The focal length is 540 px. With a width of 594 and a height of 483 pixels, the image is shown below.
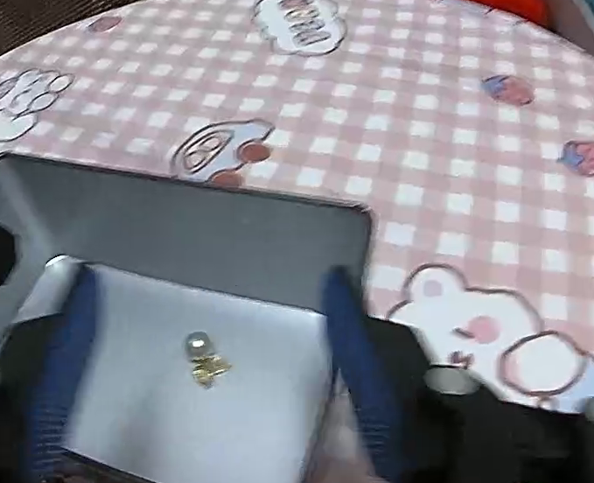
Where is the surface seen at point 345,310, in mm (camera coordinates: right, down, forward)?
(10, 14, 111)

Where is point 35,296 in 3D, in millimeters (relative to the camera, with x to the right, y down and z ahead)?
(-114, 28, 220)

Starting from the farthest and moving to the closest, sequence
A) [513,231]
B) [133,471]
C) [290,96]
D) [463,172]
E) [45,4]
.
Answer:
[45,4]
[290,96]
[463,172]
[513,231]
[133,471]

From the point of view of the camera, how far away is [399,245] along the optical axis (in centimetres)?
23.6

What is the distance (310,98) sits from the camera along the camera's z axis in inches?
11.98

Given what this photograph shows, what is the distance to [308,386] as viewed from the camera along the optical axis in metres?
0.195

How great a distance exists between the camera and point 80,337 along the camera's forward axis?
0.329ft

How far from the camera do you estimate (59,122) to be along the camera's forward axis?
0.304 m

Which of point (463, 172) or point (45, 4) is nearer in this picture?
point (463, 172)

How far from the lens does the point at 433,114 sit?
288 millimetres

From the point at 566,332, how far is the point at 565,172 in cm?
9.2

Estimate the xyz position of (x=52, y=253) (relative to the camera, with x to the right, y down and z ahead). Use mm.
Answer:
(-111, 8, 229)

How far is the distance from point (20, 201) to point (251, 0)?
0.263 metres

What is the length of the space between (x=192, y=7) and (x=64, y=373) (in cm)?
36.2

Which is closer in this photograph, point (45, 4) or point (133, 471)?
point (133, 471)

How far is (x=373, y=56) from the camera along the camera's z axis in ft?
1.072

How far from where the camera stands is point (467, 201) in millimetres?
248

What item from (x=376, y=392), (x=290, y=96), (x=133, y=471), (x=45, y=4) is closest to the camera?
(x=376, y=392)

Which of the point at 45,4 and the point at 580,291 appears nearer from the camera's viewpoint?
the point at 580,291

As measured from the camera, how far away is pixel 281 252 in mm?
188

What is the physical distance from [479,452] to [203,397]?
141mm

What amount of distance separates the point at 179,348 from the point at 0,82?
267 millimetres

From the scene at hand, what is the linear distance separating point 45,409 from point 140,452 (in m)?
0.115
